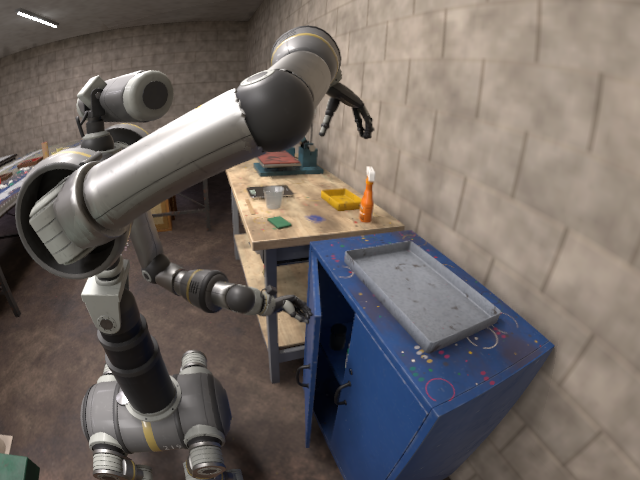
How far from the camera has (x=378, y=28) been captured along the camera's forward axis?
1252mm

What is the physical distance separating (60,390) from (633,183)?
2.520 meters

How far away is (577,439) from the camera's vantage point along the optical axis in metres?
0.538

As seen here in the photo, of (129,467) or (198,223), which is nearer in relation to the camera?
(129,467)

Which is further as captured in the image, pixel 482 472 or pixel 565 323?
pixel 482 472

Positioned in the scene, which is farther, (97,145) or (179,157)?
(97,145)

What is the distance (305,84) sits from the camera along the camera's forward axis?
32.9 cm

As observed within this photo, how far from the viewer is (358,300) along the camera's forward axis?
83.1 cm

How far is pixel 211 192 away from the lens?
4243 mm

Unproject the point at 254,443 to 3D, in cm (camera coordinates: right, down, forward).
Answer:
(-30.5, 94.7, 122.3)

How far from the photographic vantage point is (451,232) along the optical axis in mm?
1051

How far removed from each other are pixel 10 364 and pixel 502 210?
2.780m

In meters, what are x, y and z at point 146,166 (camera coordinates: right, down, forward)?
(-0.189, -0.080, 0.298)

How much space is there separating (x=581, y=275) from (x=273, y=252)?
1032 mm

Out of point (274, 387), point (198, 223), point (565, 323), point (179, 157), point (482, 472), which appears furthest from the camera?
point (198, 223)

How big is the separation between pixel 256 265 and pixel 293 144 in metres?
1.904

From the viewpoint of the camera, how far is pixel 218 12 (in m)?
3.949

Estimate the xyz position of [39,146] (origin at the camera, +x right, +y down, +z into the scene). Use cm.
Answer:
(-543.1, -181.0, 414.3)

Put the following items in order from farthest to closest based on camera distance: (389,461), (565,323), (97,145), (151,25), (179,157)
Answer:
(151,25) > (389,461) > (565,323) > (97,145) > (179,157)

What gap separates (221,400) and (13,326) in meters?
2.130

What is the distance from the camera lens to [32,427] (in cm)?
94.3

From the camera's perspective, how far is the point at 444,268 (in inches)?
36.99

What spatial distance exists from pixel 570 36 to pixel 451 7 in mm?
488
